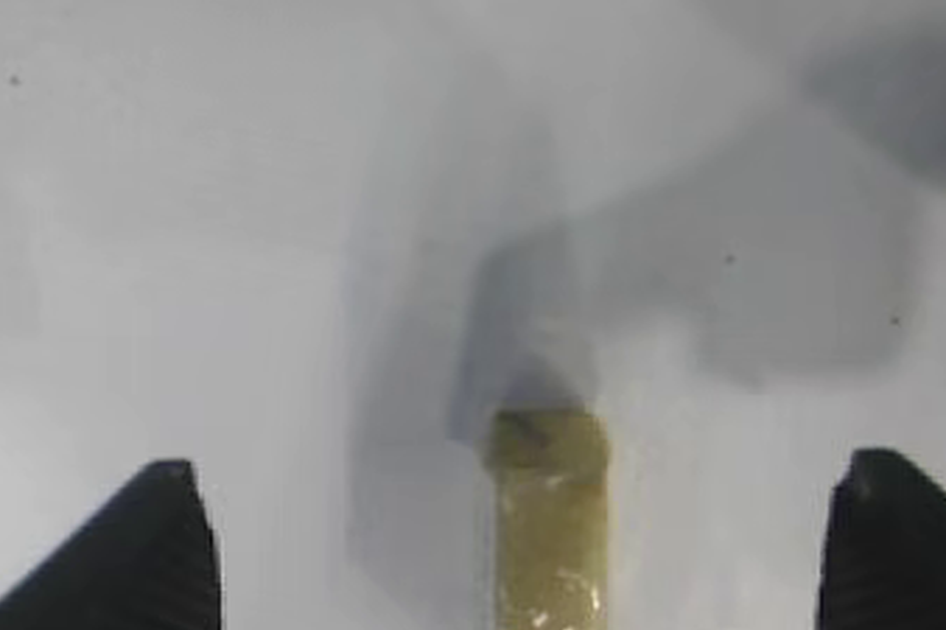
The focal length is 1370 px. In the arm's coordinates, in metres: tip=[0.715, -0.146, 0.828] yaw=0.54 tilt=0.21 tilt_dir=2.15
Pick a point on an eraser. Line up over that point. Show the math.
Eraser: pixel (552, 597)
Where the gripper would land: (507, 391)
Gap right in the image ~ 0.005 m
Gap up in the image ~ -0.016 m
Image right, in the arm's axes = (cos(yaw), sin(yaw)) = (cos(0.54), sin(0.54)) = (0.858, 0.514)
Image up, in the arm's axes = (-sin(yaw), cos(yaw)) = (-0.514, 0.858)
Move = gap right * image right + gap up * image up = 0.005 * (0.858, 0.514) + (-0.016) * (-0.514, 0.858) = (0.013, -0.011) m
Goal = tip + move = (0.715, -0.146) + (0.013, -0.011) = (0.728, -0.157) m
Length of the move = sqrt(0.013**2 + (-0.011)**2) = 0.017 m
Lined up before moving (within 0.02 m)? 0.017 < 0.02, so yes
